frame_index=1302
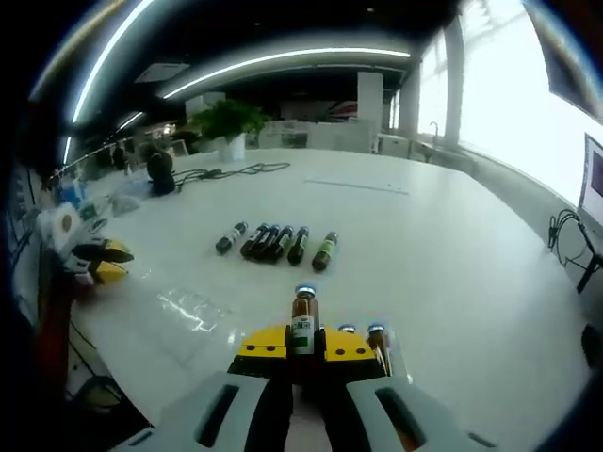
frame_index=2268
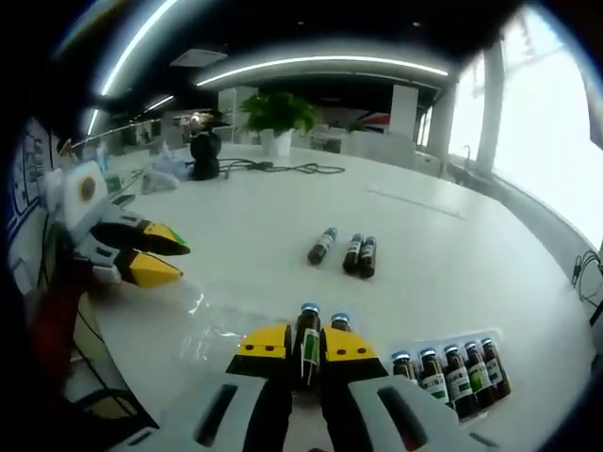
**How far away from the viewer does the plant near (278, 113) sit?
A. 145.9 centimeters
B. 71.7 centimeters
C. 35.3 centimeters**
B. 71.7 centimeters

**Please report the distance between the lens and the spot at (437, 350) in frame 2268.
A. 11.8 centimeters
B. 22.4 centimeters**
A. 11.8 centimeters

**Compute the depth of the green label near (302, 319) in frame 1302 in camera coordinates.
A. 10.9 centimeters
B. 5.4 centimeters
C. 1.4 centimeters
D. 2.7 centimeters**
A. 10.9 centimeters

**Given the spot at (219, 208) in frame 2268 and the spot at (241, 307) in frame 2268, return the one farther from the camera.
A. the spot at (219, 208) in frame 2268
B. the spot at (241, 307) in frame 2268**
A. the spot at (219, 208) in frame 2268

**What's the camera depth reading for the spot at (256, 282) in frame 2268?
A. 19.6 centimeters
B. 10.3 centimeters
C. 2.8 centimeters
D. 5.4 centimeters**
A. 19.6 centimeters

